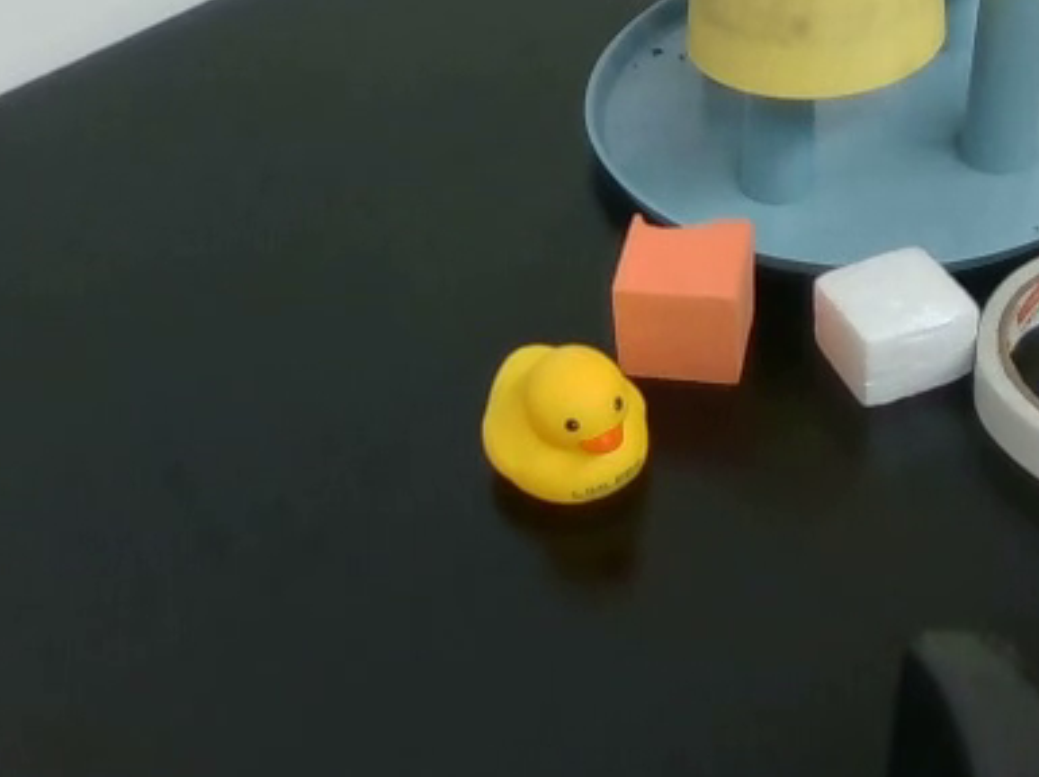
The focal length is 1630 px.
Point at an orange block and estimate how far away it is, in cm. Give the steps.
Position in the image: (686, 281)
Edge pixels: (679, 379), (686, 228)
Span in the image = √((686 - 679)² + (379 - 228)²) = 151 px
Real span ≈ 4.5 cm
Depth = focal length · real span / span in the image = 1630 · 4.5 / 151 = 48.6 cm
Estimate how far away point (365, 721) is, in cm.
41.6
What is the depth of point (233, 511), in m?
0.476
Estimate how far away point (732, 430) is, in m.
0.472
